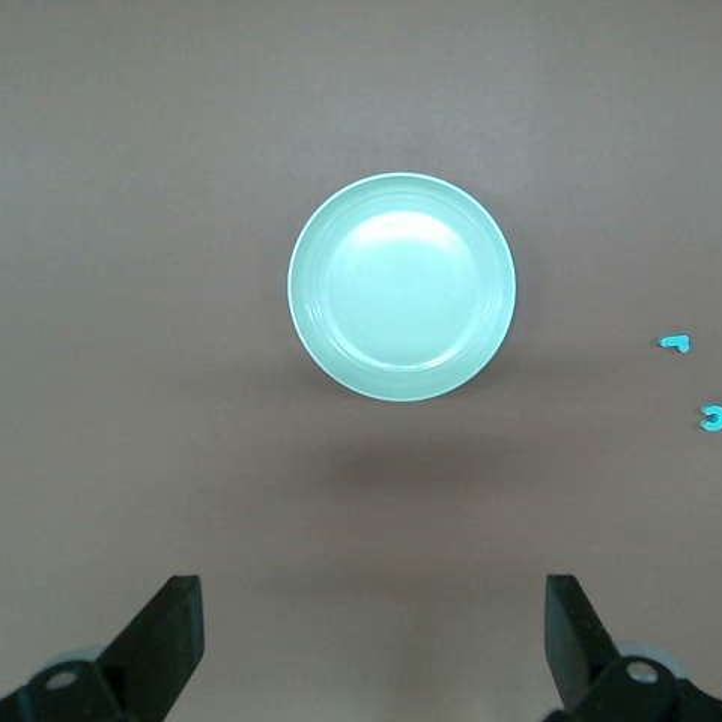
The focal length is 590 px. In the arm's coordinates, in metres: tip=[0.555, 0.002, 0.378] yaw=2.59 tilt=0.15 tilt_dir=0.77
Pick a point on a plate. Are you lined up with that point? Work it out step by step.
Plate: pixel (402, 269)
Where the gripper would land: (415, 341)
Error right in the picture ≈ -0.012 m
Error up in the picture ≈ 0.065 m
Picture right, in the arm's axes = (cos(yaw), sin(yaw)) = (cos(2.59), sin(2.59)) = (-0.852, 0.524)
Picture up, in the arm's axes = (-sin(yaw), cos(yaw)) = (-0.524, -0.852)
Move = error right × picture right + error up × picture up = -0.012 × (-0.852, 0.524) + 0.065 × (-0.524, -0.852) = (-0.024, -0.062) m
Goal = tip + move = (0.555, 0.002) + (-0.024, -0.062) = (0.531, -0.060) m
Distance to move = √((-0.024)² + (-0.062)²) = 0.066 m
Lined up (within 0.02 m)? 0.066 ≥ 0.02, so no
